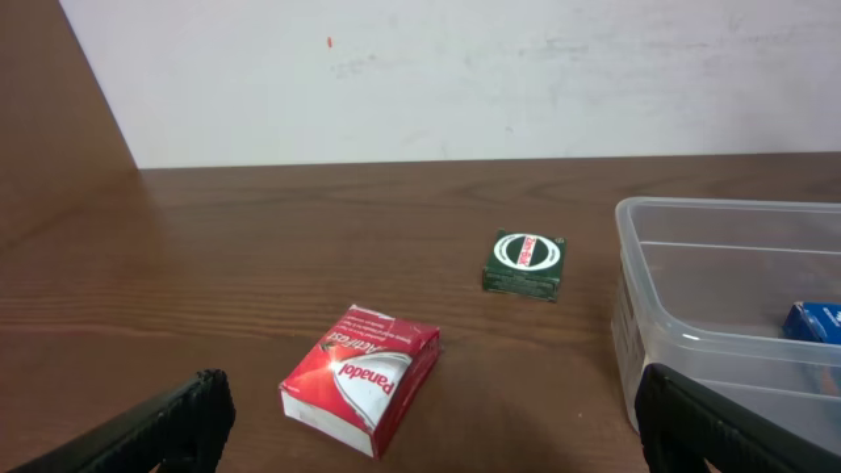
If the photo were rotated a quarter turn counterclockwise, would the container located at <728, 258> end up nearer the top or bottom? Top
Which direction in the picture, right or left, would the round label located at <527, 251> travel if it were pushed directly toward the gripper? Left
